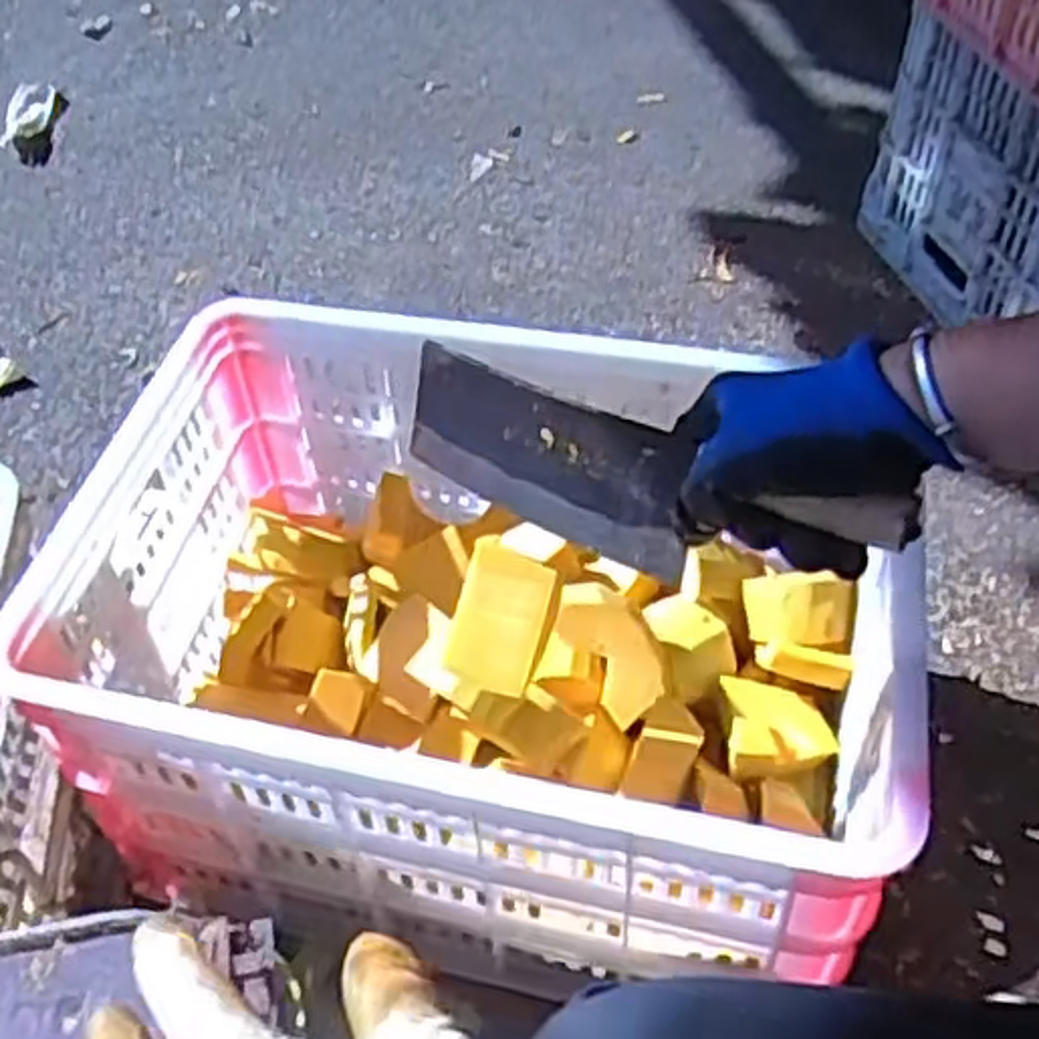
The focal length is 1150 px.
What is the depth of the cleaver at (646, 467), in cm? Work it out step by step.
Edge pixels: (417, 374), (920, 535)
Real size ≈ 27.2 cm
Apparent size = √((920 - 417)² + (535 - 374)²) = 528 px
Distance = focal length × real size / apparent size = 1150 × 27.2 / 528 = 59.2 cm
